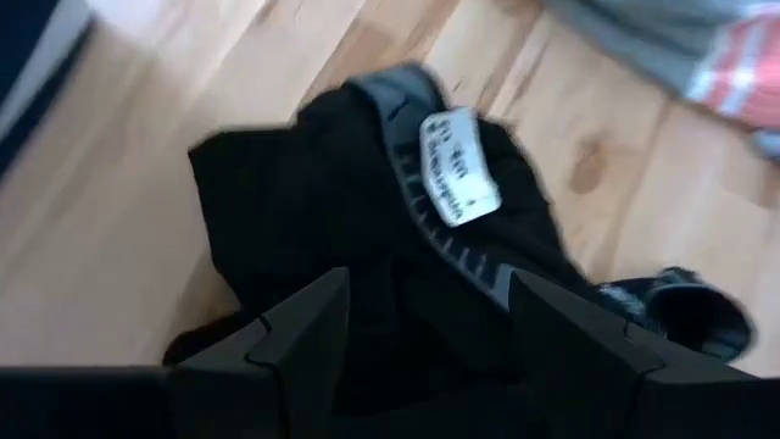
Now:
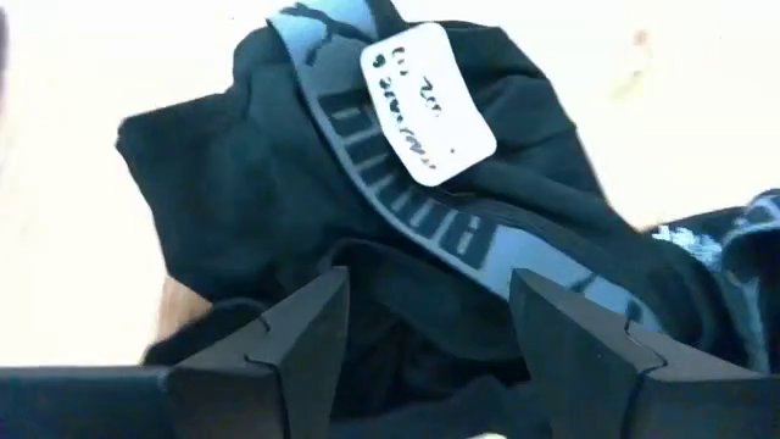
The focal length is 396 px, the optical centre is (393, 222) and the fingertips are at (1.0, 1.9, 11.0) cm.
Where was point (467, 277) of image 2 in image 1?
[483, 294]
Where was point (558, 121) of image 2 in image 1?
[538, 198]
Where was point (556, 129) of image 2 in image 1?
[537, 203]
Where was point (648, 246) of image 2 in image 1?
[597, 296]
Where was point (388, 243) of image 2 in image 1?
[420, 263]
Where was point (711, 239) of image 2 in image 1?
[636, 297]
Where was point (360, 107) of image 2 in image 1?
[415, 158]
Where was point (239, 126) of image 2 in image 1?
[305, 155]
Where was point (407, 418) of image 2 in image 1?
[412, 417]
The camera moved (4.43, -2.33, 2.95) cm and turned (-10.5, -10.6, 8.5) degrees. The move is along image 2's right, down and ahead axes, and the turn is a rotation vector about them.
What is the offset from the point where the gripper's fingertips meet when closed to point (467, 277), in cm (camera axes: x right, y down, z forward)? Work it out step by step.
Match in image 1: (483, 294)
Lens distortion: small
With the camera's turn undone = (483, 294) rotated by (10.5, 10.6, -8.5) degrees = (567, 203)
Parallax in x = 567 − 467 = 100 px
Pixels from centre = 567 − 393 = 174 px
Depth = (focal length × move right − pixels from centre × move ahead) / parallax = (396 × 4.43 − 174 × 2.95) / 100 = (1754.28 − 513.3) / 100 = 1240.98 / 100 = 12.4 cm
Right of the camera = (x − centre x) × depth / focal length = (467 − 393) × 12.4 / 396 = 2.3 cm
Down from the camera = (y − centre y) × depth / focal length = (277 − 222) × 12.4 / 396 = 1.7 cm
Offset = (right, down, depth) − fingertips = (2.3, 1.7, 12.4) − (1.0, 1.9, 11.0) = (1.3, -0.2, 1.4) cm
If I closed now, would that point be between the fingertips? maybe
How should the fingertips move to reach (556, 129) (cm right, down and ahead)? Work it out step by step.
Match in image 1: (537, 203)
Lens distortion: small
With the camera's turn undone = (537, 203) rotated by (10.5, 10.6, -8.5) degrees = (623, 94)
Parallax in x = 623 − 556 = 67 px
Pixels from centre = 623 − 393 = 230 px
Depth = (focal length × move right − pixels from centre × move ahead) / parallax = (396 × 4.43 − 230 × 2.95) / 67 = (1754.28 − 678.5) / 67 = 1075.78 / 67 = 16.1 cm
Right of the camera = (x − centre x) × depth / focal length = (556 − 393) × 16.1 / 396 = 6.6 cm
Down from the camera = (y − centre y) × depth / focal length = (129 − 222) × 16.1 / 396 = -3.8 cm
Offset = (right, down, depth) − fingertips = (6.6, -3.8, 16.1) − (1.0, 1.9, 11.0) = (5.6, -5.7, 5.1) cm
If I closed now, would that point be between the fingertips? no
